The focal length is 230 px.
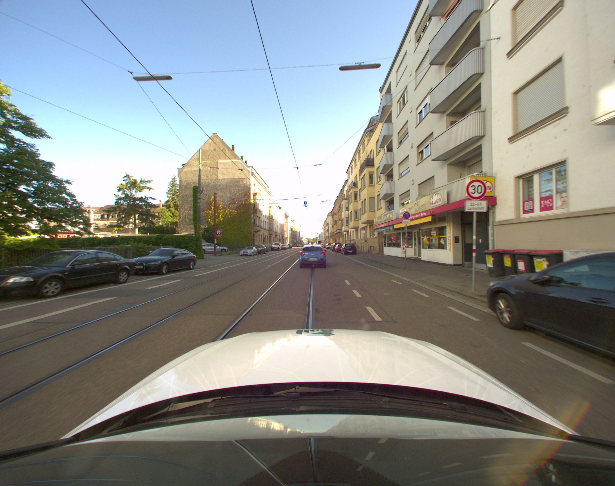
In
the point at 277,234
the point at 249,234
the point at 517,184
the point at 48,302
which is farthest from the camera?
the point at 277,234

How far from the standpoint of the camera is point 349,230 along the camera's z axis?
49.2 m

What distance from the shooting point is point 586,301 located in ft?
9.37

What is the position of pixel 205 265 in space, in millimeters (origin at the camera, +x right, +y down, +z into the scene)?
(-8749, 1986, 19016)

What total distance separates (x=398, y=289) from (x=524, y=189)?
6.36 metres

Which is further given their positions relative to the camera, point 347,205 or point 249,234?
point 347,205

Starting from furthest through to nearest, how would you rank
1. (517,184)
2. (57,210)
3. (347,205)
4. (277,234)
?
1. (277,234)
2. (347,205)
3. (57,210)
4. (517,184)

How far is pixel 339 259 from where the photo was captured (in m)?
23.3

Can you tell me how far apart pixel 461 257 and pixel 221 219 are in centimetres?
4258

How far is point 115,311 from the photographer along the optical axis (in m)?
5.66

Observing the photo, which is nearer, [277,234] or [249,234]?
[249,234]

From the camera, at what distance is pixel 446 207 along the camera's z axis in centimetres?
1111

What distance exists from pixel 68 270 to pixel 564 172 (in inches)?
639

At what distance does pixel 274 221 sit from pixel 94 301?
65.6 m

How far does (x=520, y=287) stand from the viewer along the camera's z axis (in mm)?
3864

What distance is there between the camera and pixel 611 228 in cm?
585

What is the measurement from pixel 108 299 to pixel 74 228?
8339 mm

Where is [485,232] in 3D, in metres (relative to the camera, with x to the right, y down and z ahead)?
(8.18, -0.44, 10.85)

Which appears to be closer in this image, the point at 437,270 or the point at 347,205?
the point at 437,270

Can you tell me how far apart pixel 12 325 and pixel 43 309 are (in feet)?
4.92

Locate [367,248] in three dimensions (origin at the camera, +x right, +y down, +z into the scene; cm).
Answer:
(783, 97, 3228)

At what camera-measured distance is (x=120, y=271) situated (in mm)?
10066

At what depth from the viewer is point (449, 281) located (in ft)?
27.8
